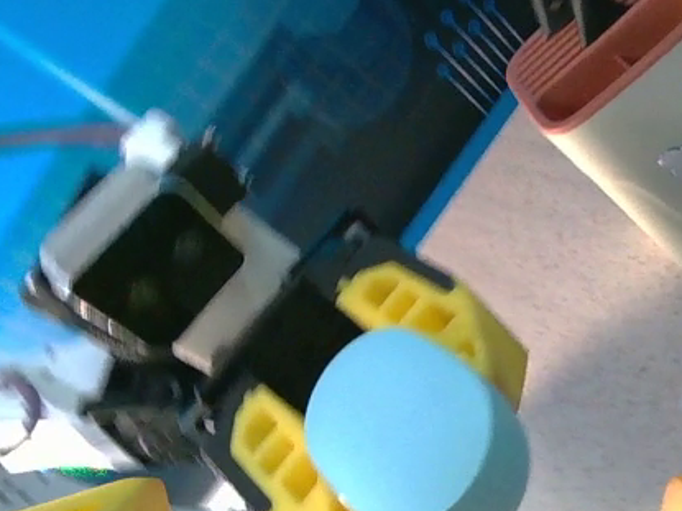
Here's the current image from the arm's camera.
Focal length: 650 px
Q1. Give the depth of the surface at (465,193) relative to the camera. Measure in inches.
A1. 32.5 inches, roughly.

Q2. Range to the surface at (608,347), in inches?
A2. Depth: 20.6 inches.

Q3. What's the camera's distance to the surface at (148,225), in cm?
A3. Approximately 18.0 centimeters.

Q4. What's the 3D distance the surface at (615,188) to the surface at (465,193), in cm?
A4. About 39.7 centimeters, straight-line.

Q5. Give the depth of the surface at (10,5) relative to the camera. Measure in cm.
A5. About 68.7 centimeters.

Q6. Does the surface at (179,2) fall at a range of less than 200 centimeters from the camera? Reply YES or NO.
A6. YES

